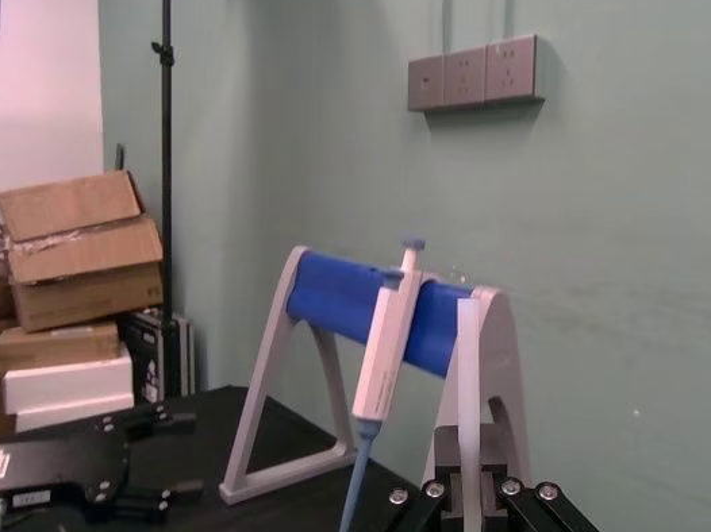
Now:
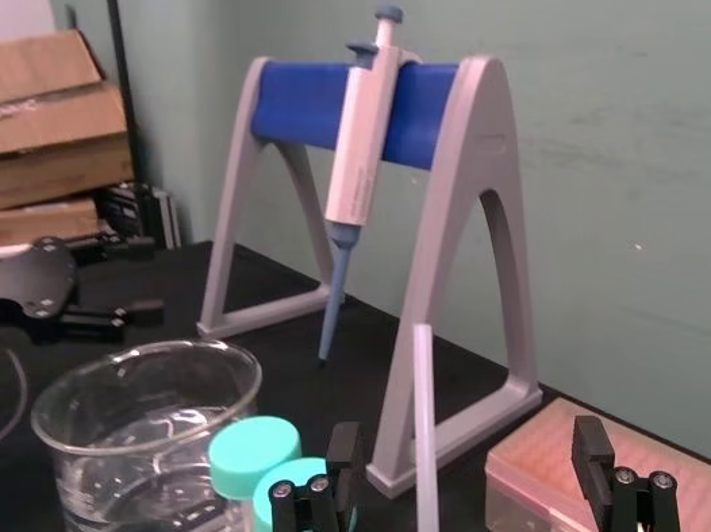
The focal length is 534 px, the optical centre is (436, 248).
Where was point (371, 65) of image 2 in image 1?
[397, 287]
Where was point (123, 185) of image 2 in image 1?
[146, 311]
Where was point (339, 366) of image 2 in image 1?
out of view
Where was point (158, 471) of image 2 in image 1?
out of view
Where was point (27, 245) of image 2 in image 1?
[48, 368]
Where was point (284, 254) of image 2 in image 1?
[296, 389]
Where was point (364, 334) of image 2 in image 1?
[375, 499]
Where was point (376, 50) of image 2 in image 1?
[402, 275]
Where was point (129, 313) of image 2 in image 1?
[172, 494]
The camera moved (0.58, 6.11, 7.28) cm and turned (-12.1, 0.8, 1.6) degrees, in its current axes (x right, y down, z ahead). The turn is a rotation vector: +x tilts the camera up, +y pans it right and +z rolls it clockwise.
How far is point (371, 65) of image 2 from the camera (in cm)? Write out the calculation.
Same point in image 1: (397, 287)
Lens distortion: small
Without the rotation = (397, 287) rotated by (12.1, -0.8, -1.6) degrees = (389, 175)
Shift in y = 175 − 65 = 110 px
Pixels from centre = 175 − 248 = -73 px
Depth = (focal length × move down − pixels from centre × move ahead) ÷ shift = (534 × 6.11 − (-73) × 7.28) ÷ 110 = (3262.74 − (-531.44)) ÷ 110 = 3794.18 ÷ 110 = 34.5 cm
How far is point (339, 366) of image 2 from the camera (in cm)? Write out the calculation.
Same point in image 1: out of view, so can't triangulate
Depth ≈ 49.6 cm
